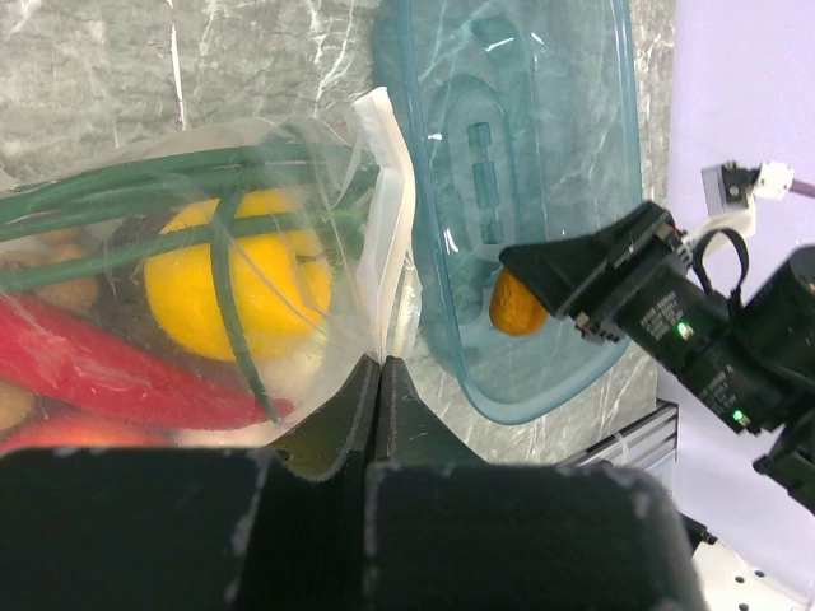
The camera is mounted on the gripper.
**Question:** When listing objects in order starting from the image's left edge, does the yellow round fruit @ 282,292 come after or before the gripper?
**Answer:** Before.

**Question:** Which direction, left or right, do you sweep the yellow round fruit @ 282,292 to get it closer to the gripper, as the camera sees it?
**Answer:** Right.

